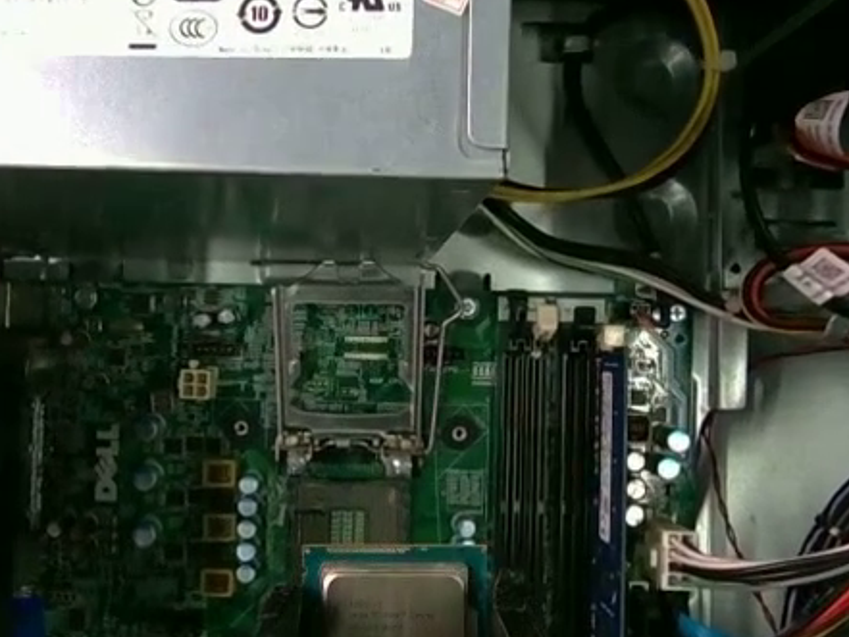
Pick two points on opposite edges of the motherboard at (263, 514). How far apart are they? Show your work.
Real size ≈ 19.9 cm
Edge pixels: (25, 500), (631, 536)
Apparent size = √((631 - 25)² + (536 - 500)²) = 607 px
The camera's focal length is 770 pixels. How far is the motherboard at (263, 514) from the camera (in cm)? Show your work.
Depth = focal length × real size / apparent size = 770 × 19.9 / 607 = 25.2 cm
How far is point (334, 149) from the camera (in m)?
0.124
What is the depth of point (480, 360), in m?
0.262
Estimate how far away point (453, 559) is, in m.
0.156
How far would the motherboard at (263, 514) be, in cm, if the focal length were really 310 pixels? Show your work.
Depth = focal length × real size / apparent size = 310 × 19.9 / 607 = 10.2 cm
